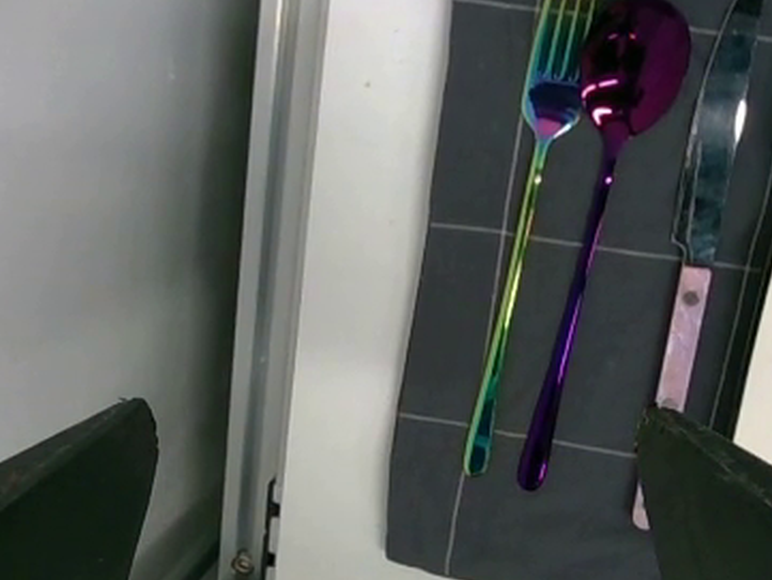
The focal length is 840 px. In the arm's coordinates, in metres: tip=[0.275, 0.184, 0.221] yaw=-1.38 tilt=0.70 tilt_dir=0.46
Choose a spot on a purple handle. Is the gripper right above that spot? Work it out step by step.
Purple handle: pixel (535, 456)
Where the gripper would land: (524, 266)
Error right in the image ≈ 0.005 m
Error up in the image ≈ -0.084 m
Image right, in the arm's axes = (cos(yaw), sin(yaw)) = (cos(-1.38), sin(-1.38)) = (0.190, -0.982)
Image up, in the arm's axes = (-sin(yaw), cos(yaw)) = (0.982, 0.190)
Move = error right × image right + error up × image up = 0.005 × (0.190, -0.982) + (-0.084) × (0.982, 0.190) = (-0.082, -0.021) m
New position = tip + move = (0.275, 0.184) + (-0.082, -0.021) = (0.193, 0.163) m
Length of the move = √((-0.082)² + (-0.021)²) = 0.085 m
Lined up (within 0.02 m)? 0.085 ≥ 0.02, so no
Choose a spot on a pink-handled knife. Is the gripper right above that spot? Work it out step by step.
Pink-handled knife: pixel (719, 114)
Where the gripper would land: (524, 266)
Error right in the image ≈ 0.074 m
Error up in the image ≈ 0.060 m
Image right, in the arm's axes = (cos(yaw), sin(yaw)) = (cos(-1.38), sin(-1.38)) = (0.190, -0.982)
Image up, in the arm's axes = (-sin(yaw), cos(yaw)) = (0.982, 0.190)
Move = error right × image right + error up × image up = 0.074 × (0.190, -0.982) + 0.060 × (0.982, 0.190) = (0.073, -0.061) m
New position = tip + move = (0.275, 0.184) + (0.073, -0.061) = (0.348, 0.123) m
Length of the move = √(0.073² + (-0.061)²) = 0.095 m
Lined up (within 0.02 m)? 0.095 ≥ 0.02, so no
